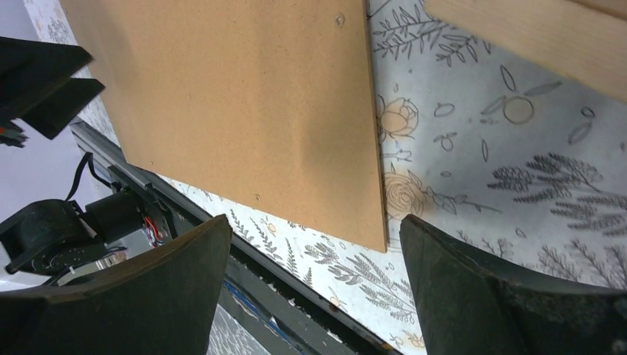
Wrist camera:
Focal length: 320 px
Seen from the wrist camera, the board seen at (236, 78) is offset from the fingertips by 5.0 cm to the left.
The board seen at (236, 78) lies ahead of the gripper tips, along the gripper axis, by 9.7 cm.
